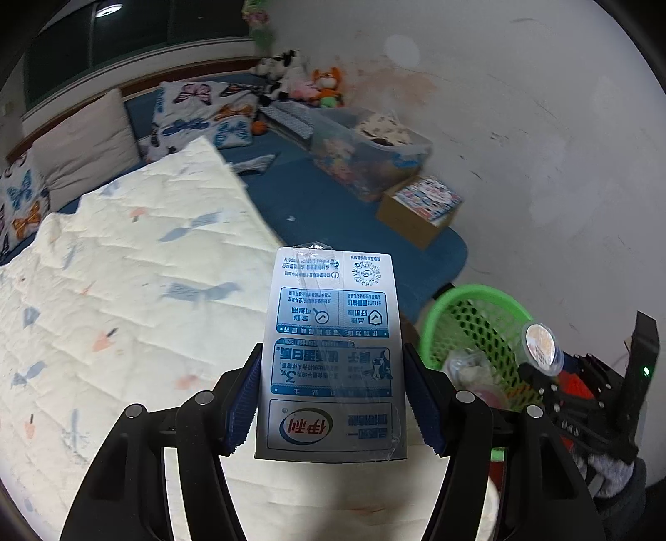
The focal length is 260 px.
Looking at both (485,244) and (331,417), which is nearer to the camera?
(331,417)

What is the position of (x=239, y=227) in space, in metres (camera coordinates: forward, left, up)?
(0.303, 0.116, 0.070)

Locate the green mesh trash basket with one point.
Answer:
[467, 303]

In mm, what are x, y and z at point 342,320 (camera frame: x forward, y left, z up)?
(117, -5, -17)

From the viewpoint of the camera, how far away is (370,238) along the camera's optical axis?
78.9cm

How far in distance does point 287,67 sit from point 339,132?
738mm

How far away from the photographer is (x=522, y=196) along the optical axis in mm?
645

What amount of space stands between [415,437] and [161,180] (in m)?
0.496

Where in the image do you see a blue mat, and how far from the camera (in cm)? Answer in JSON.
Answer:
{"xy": [334, 195], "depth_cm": 89.5}

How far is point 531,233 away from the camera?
2.186 ft

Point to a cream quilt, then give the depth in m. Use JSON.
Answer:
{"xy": [125, 292], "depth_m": 0.220}

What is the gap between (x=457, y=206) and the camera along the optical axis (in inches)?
32.69

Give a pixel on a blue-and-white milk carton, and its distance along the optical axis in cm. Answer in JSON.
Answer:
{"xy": [330, 353], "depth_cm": 10.8}

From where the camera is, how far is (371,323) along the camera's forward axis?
118mm

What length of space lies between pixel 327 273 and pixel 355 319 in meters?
0.028

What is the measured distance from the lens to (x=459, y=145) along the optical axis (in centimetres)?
74.9

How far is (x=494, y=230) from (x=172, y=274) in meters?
0.957

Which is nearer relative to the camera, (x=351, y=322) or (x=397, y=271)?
(x=351, y=322)

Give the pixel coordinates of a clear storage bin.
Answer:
(370, 150)

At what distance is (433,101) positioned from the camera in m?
0.732

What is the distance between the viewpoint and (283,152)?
42.69 inches

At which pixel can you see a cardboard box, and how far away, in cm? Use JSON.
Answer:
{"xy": [420, 209], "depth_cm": 79.5}

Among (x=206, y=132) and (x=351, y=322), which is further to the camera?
(x=206, y=132)
